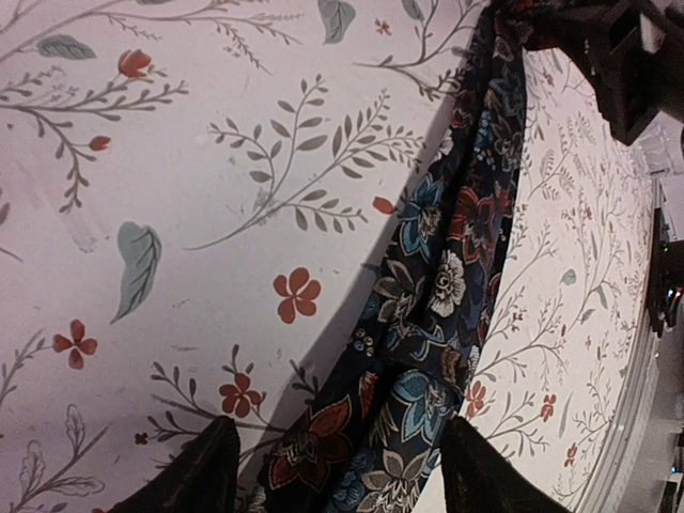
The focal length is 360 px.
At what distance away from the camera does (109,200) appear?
0.089m

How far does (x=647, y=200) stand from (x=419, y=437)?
495mm

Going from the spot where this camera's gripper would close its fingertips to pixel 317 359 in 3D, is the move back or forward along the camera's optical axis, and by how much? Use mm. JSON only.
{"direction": "forward", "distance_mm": 19}

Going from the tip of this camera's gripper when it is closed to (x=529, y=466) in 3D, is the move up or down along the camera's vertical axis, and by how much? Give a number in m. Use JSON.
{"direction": "down", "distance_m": 0.070}

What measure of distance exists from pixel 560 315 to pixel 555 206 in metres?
0.070

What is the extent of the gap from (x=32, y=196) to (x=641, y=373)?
0.483 meters

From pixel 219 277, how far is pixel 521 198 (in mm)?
164

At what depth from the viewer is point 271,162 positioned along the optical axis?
0.378 feet

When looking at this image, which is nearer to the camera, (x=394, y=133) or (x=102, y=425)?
(x=102, y=425)

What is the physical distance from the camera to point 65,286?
79mm

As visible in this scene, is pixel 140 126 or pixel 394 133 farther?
pixel 394 133

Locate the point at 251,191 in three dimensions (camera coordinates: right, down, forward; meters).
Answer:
(-0.027, -0.019, 0.111)

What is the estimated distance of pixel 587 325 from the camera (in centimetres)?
21.2

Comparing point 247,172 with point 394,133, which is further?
point 394,133

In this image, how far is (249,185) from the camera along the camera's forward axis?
0.110m

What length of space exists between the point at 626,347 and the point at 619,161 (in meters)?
0.205

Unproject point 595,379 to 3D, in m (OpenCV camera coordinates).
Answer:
(0.192, 0.096, 0.214)

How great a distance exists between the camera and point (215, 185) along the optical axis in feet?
0.344

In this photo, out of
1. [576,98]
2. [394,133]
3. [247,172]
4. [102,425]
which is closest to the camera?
[102,425]

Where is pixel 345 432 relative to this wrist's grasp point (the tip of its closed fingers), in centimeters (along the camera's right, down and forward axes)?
(0.2, 0.2, 0.6)

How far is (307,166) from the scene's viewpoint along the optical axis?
0.122 metres

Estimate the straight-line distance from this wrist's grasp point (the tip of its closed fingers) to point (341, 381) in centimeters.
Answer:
1.8

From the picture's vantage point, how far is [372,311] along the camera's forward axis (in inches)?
4.71

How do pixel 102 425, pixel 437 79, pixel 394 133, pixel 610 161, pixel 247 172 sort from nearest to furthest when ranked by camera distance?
1. pixel 102 425
2. pixel 247 172
3. pixel 394 133
4. pixel 437 79
5. pixel 610 161

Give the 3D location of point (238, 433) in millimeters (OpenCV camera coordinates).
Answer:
(-30, 54, 97)

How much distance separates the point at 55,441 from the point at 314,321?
0.291 feet

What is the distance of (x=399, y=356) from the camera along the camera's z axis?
10.9cm
